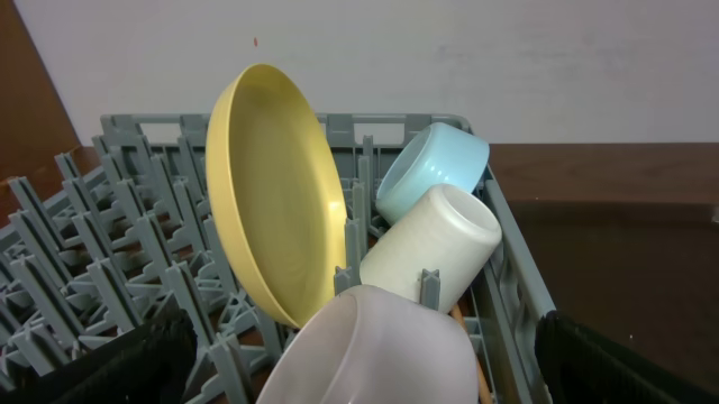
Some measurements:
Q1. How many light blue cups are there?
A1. There is one light blue cup.

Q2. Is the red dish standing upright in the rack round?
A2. The round dish standing upright in the rack is yellow, not red.

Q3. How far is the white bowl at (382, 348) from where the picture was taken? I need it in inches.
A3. 5.3in

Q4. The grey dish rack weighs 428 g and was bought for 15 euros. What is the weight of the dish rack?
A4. The dish rack weighs 428 g.

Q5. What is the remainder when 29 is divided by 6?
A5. The remainder is 5

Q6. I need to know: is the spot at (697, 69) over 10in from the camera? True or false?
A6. True

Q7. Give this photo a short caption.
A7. Dishes in a grey drying rack

